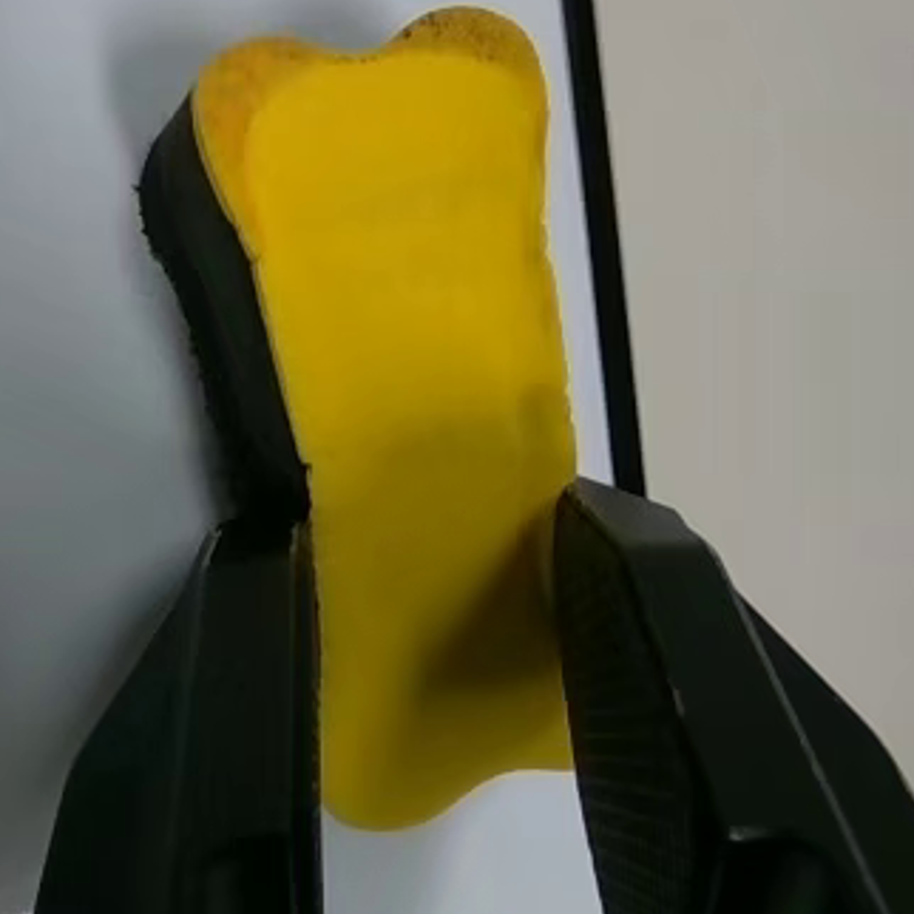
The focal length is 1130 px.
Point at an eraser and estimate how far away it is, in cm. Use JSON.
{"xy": [393, 432], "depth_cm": 9.4}
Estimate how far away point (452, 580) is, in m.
0.10
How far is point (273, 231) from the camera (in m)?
0.09
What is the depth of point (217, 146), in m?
0.09
